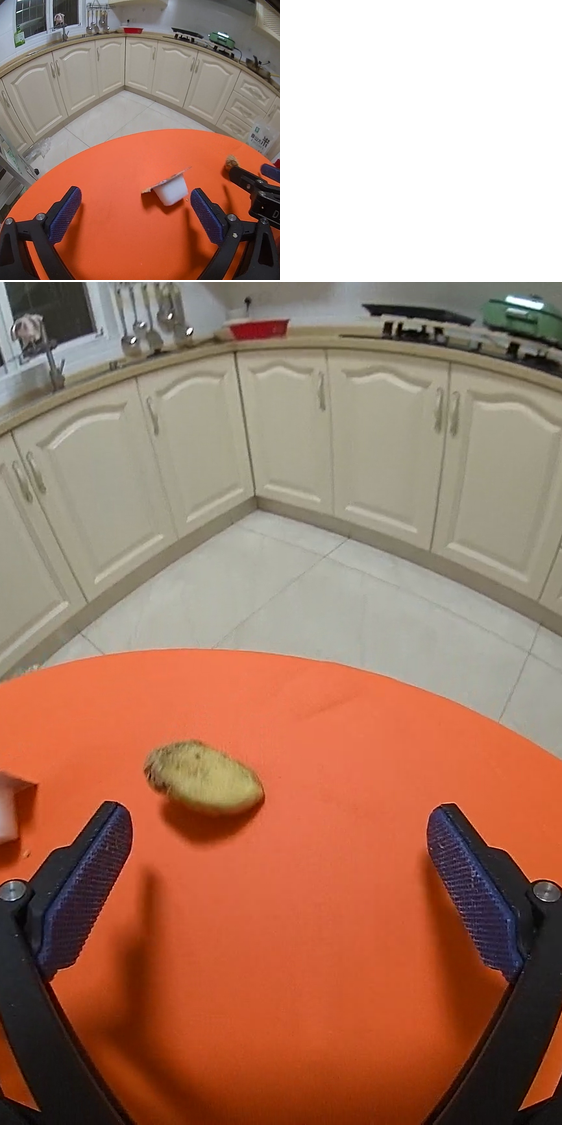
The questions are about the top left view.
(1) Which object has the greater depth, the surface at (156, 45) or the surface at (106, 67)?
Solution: the surface at (106, 67)
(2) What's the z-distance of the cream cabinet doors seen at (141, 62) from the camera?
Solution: 48.9 in
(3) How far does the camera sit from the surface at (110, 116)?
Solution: 53.5 in
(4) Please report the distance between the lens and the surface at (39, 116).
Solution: 35.6 in
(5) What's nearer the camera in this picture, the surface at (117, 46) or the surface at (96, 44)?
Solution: the surface at (96, 44)
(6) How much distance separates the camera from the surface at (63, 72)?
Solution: 35.7 in
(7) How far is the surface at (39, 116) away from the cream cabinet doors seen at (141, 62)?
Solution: 42.9 in
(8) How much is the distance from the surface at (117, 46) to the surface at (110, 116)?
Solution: 31.3 in
